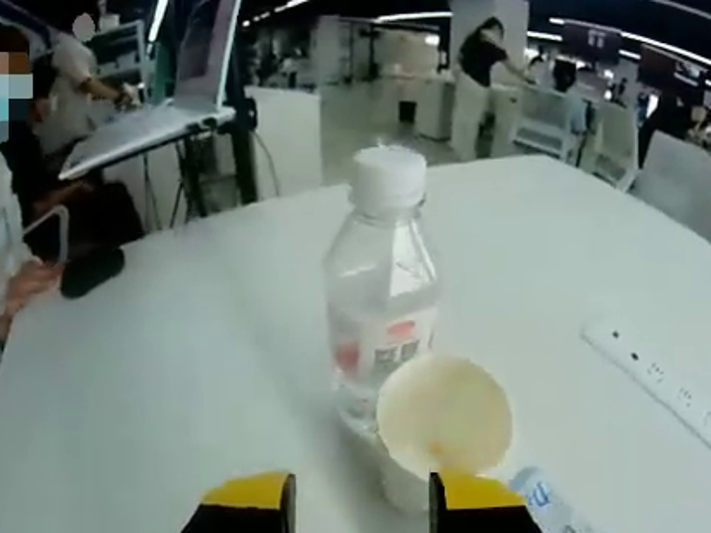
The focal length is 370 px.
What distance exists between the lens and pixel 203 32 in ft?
1.649

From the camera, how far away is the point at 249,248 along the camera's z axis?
0.442 m

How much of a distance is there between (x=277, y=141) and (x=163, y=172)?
631mm

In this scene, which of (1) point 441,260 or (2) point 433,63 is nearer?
(1) point 441,260

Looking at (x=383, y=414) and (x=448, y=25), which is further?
(x=448, y=25)

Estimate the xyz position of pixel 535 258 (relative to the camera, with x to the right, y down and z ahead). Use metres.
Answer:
(0.227, -0.015, 0.426)

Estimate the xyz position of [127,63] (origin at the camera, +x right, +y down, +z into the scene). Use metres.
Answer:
(-2.778, -2.623, 3.370)

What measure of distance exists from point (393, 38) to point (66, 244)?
4604mm

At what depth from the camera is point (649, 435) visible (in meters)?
0.204

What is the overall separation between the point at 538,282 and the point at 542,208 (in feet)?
0.815

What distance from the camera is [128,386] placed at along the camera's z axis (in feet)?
0.837

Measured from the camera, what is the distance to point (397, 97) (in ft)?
14.523

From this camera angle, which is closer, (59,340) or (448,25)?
(59,340)

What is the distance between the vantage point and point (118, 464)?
193 millimetres

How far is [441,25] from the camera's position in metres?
4.077

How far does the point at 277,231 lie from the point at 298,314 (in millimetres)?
176

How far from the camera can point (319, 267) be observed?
15.80 inches

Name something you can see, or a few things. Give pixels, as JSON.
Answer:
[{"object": "white power strip", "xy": [682, 410]}, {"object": "cup", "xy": [441, 421]}]
